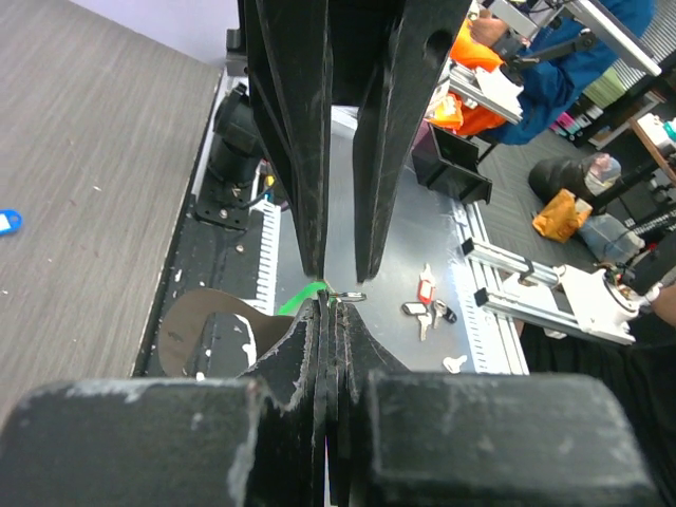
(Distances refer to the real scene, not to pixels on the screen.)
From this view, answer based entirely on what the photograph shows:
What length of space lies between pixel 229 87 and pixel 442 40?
27.14 inches

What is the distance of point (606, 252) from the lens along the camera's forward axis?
306.0 centimetres

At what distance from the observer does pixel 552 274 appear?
0.874 meters

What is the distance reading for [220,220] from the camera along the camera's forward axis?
547 mm

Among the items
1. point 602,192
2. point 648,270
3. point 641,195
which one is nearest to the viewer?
point 648,270

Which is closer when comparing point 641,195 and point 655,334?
point 655,334

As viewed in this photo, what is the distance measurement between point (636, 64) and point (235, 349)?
87.7 cm

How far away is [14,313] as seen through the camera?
1.243 feet

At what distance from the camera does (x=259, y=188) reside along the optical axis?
0.625 m

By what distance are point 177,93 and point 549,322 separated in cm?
78.1

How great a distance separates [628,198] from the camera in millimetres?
3487

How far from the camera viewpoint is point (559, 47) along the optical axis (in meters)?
1.198

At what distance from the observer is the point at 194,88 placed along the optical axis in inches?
26.85

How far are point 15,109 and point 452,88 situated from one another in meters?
1.129

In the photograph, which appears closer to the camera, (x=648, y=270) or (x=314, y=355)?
(x=314, y=355)

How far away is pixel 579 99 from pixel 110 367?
4835mm

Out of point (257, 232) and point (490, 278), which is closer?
point (257, 232)

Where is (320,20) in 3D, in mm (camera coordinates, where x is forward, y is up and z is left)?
(111, 63, 5)

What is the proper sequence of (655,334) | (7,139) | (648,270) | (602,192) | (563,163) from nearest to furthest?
(7,139), (648,270), (655,334), (602,192), (563,163)

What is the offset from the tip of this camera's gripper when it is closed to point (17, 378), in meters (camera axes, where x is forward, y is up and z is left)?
(0.204, -0.088, 0.274)

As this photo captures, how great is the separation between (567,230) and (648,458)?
2470 millimetres

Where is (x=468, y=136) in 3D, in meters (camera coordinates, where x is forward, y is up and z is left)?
(1.622, 0.467, -0.508)

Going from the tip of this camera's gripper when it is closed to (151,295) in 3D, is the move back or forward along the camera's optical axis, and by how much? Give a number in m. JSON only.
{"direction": "forward", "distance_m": 0.304}

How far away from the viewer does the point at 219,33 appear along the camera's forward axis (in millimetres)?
733

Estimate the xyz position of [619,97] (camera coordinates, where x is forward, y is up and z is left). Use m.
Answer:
(4.055, 1.564, -2.777)

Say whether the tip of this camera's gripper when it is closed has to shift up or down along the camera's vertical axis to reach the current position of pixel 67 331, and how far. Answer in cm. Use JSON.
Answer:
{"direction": "down", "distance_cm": 5.4}

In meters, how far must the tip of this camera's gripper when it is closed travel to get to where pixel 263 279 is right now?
0.399
